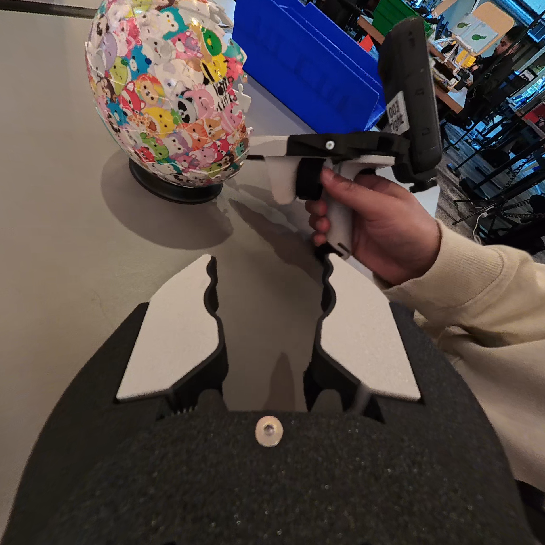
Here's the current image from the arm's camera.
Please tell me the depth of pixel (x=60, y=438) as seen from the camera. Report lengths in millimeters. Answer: It's 51 mm away.
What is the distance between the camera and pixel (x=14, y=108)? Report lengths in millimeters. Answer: Roughly 199 mm.
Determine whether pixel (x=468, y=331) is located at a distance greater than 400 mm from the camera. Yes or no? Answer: no
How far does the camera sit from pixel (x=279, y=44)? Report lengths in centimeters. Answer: Depth: 36.7 cm.
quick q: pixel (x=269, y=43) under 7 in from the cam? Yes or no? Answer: no
